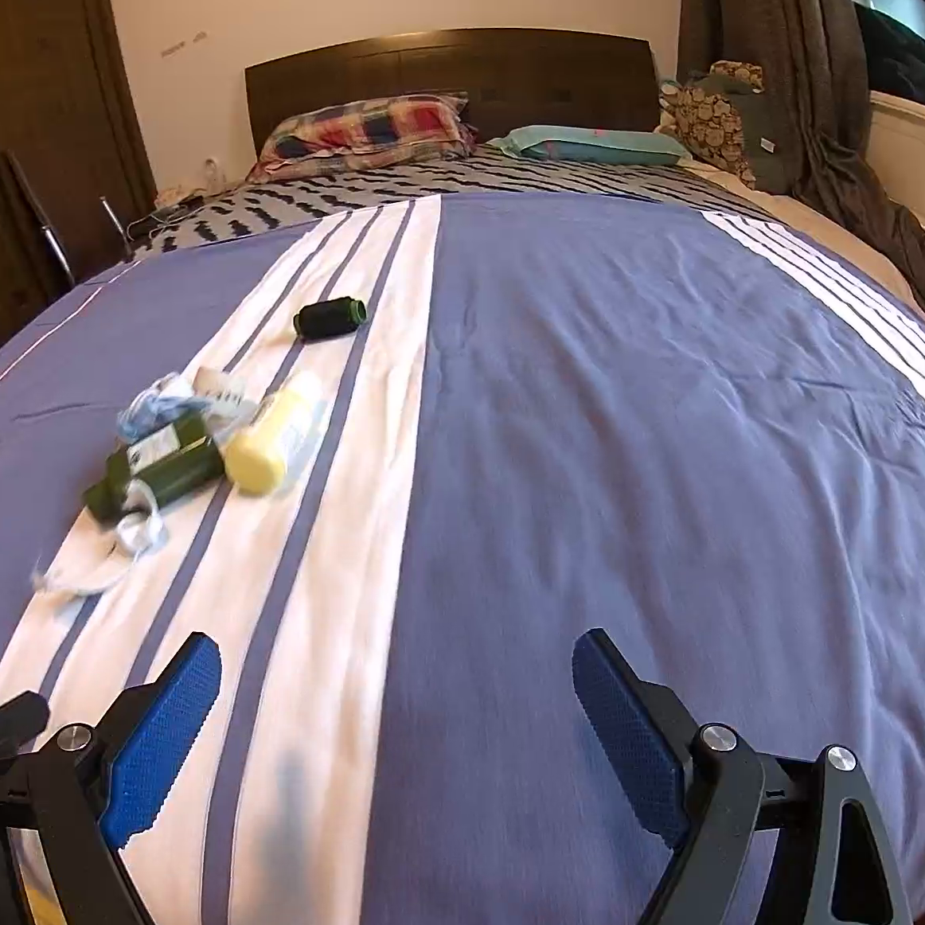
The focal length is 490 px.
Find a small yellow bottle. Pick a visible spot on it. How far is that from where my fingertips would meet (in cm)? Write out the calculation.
Where the fingertips would meet: at (396, 645), depth ~ 12.9 cm
Small yellow bottle: at (267, 447), depth ~ 22.2 cm
Forward = object depth - fingertip depth = 22.2 - 12.9 = 9.3 cm
Right of the fingertips ~ -5.9 cm
Down from the fingertips ~ -6.6 cm
Distance = sqrt(forward**2 + right**2 + down**2) = sqrt(9.3**2 + (-5.9)**2 + (-6.6)**2) = 12.8 cm
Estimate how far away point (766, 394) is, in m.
0.242
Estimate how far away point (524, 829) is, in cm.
11.5
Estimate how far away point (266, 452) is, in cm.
22.2
